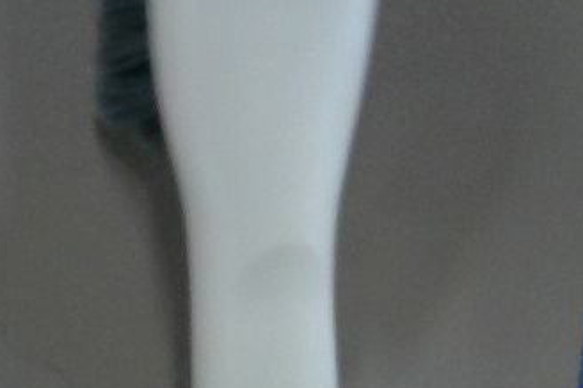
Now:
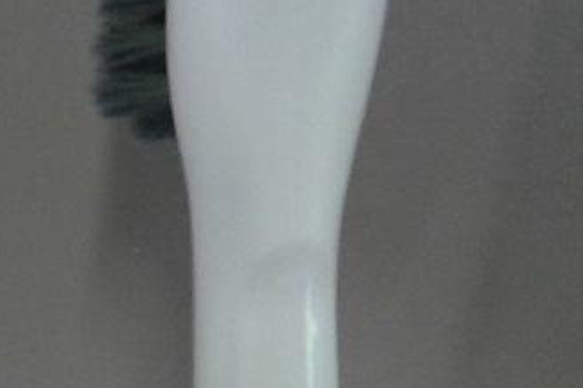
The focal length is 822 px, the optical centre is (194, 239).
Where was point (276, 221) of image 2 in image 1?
moved
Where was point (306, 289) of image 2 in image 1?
moved
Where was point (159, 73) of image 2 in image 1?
moved
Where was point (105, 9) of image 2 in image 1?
moved
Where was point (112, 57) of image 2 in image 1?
moved
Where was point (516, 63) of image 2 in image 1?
out of view
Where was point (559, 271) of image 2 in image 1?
out of view
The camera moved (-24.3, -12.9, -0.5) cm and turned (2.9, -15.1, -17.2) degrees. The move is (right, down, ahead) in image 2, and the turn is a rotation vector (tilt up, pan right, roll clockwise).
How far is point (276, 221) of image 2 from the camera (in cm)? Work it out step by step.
Match in image 1: it moved, so can't triangulate
Depth by eye ≈ 11.0 cm
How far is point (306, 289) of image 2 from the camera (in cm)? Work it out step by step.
Match in image 1: it moved, so can't triangulate
Depth by eye ≈ 11.1 cm
